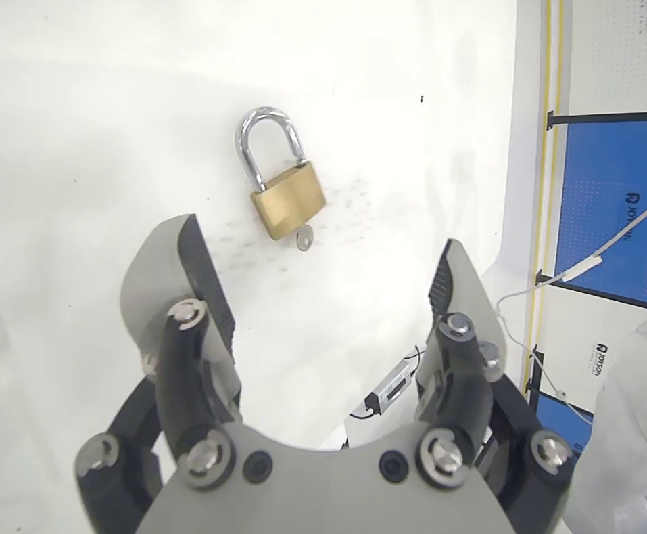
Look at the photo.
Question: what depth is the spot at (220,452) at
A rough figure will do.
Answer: It's about 6 cm away.

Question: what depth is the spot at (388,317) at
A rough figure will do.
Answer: It's about 34 cm away.

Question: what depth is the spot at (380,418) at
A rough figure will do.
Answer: It's about 166 cm away.

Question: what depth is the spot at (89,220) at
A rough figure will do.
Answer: It's about 15 cm away.

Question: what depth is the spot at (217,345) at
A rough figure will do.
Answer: It's about 9 cm away.

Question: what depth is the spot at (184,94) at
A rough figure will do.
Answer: It's about 16 cm away.

